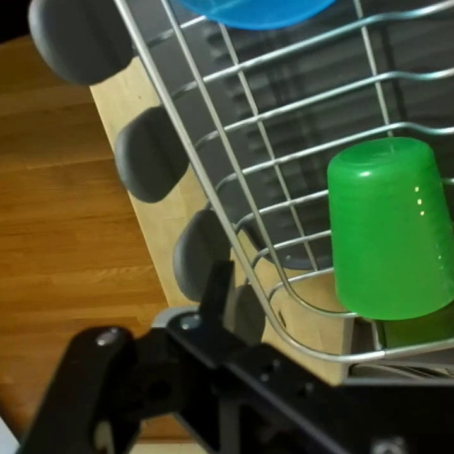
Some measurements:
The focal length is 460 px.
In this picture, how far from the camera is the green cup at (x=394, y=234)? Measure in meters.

0.25 meters.

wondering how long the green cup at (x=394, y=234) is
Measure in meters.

0.10 meters.

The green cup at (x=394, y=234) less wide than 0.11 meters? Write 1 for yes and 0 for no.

1

